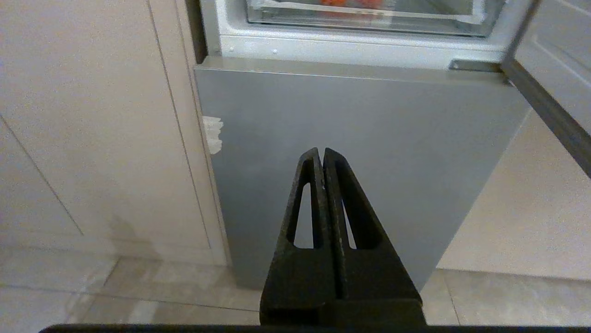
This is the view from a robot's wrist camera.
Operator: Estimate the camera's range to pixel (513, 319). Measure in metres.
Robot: 0.977 m
